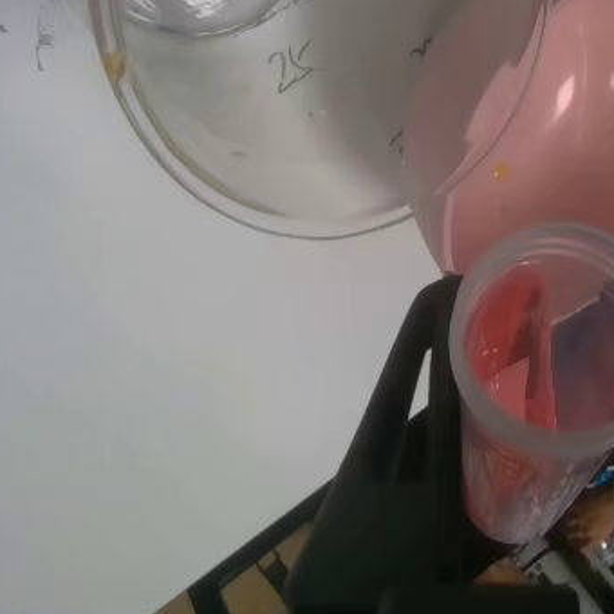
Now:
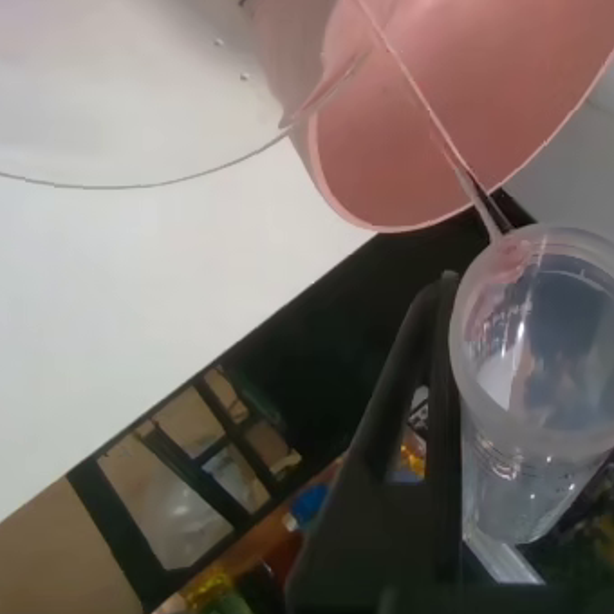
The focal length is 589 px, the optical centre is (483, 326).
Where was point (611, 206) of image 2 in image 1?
out of view
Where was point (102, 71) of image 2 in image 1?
[281, 194]
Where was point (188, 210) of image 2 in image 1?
[334, 317]
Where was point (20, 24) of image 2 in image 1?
[230, 158]
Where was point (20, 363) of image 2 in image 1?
[181, 453]
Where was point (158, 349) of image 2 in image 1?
[293, 452]
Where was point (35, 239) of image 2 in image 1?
[211, 336]
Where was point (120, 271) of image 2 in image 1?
[272, 371]
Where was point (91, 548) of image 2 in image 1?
out of view
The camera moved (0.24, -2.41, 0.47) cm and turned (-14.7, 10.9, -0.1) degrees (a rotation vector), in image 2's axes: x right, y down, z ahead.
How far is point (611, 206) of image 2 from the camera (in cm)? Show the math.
Same point in image 1: out of view, so can't triangulate
Estimated depth ≈ 49.5 cm
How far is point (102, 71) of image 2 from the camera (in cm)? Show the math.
Same point in image 1: (281, 194)
Lens distortion: small
With the camera's turn undone = (281, 194) rotated by (14.7, -10.9, 0.1) degrees = (115, -2)
Disparity in y = -2 - 71 = -73 px
Pixels from centre = -2 - 326 = -328 px
Depth = (focal length · move down - pixels from centre · move ahead) / disparity = (589 · (-2.41) - (-328) · 0.47) / (-73) = (-1419.49 - (-154.16)) / (-73) = -1265.33 / (-73) = 17.3 cm
